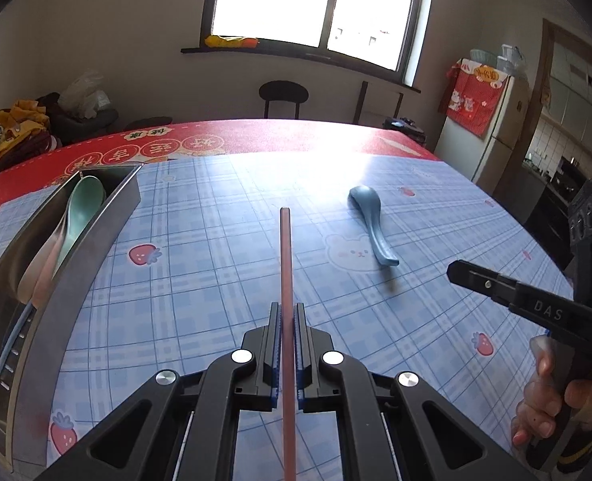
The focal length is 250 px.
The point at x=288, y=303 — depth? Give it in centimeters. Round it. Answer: ~13 cm.
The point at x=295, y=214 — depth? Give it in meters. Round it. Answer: ~0.25 m.
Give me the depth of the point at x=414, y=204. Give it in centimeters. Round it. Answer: ~32 cm.
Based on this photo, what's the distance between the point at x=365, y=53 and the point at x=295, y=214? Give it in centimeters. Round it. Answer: ~164 cm.
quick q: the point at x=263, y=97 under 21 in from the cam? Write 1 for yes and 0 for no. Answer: 0
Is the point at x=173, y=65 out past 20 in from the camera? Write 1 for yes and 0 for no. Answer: 1
